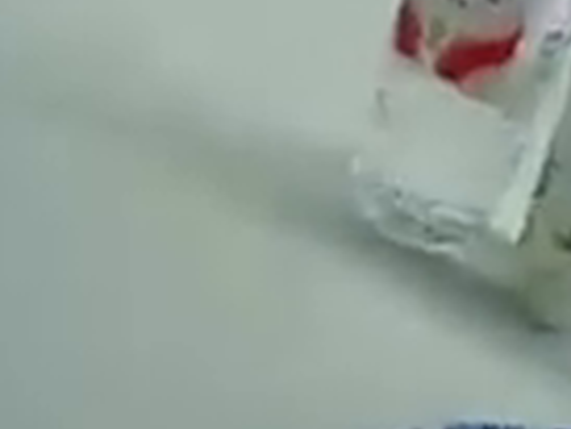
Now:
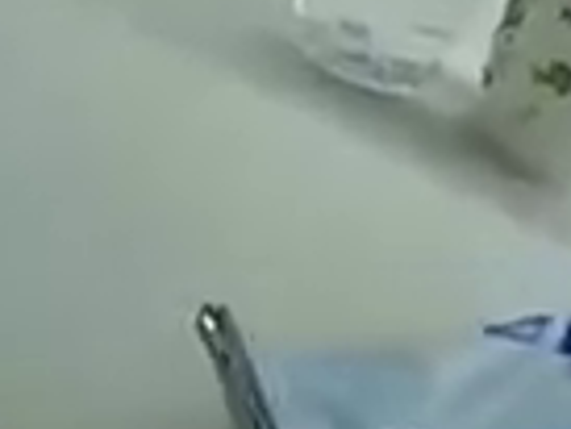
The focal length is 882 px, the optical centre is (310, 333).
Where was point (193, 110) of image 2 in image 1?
[241, 268]
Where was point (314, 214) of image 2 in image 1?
[334, 370]
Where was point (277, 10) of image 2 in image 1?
[335, 170]
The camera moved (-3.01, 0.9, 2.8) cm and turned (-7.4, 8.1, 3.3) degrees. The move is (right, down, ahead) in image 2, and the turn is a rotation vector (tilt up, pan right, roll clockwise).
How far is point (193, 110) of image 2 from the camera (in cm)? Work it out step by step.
Match in image 1: (241, 268)
Lens distortion: too large to triangulate
Depth by eye ≈ 23.8 cm
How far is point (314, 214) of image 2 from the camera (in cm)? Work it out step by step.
Match in image 1: (334, 370)
Lens distortion: small
With the camera's turn undone = (334, 370) rotated by (7.4, -8.1, -3.3) degrees = (207, 258)
Disparity in x = 207 − 314 = -107 px
Pixels from centre = 207 − 310 = -103 px
Depth = (focal length × move right − pixels from centre × move ahead) ÷ disparity = (882 × (-3.01) − (-103) × 2.8) ÷ (-107) = (-2654.82 − (-288.4)) ÷ (-107) = -2366.42 ÷ (-107) = 22.1 cm
